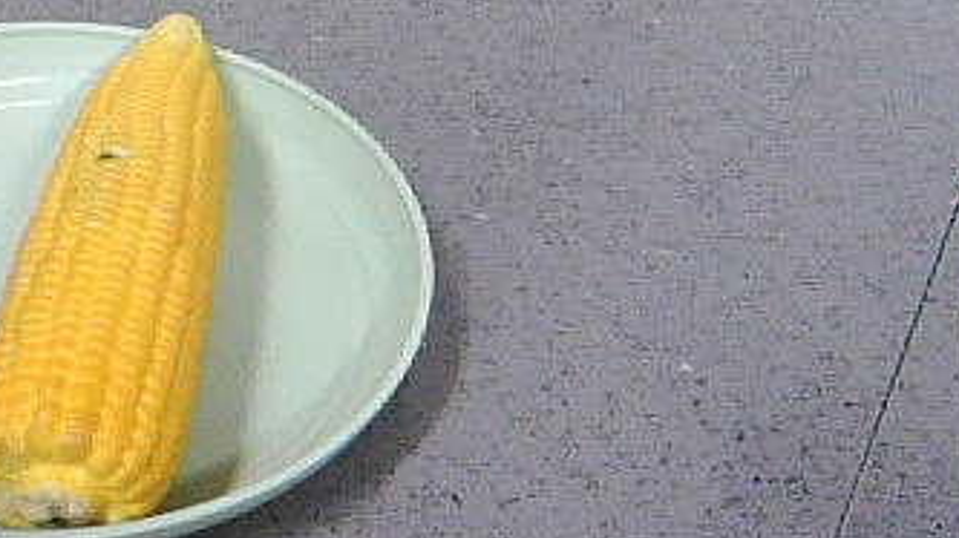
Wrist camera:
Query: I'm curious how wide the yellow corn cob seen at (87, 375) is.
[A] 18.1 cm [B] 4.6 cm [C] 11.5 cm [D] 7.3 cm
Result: [B] 4.6 cm
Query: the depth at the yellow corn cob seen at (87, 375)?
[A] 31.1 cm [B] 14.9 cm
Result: [A] 31.1 cm
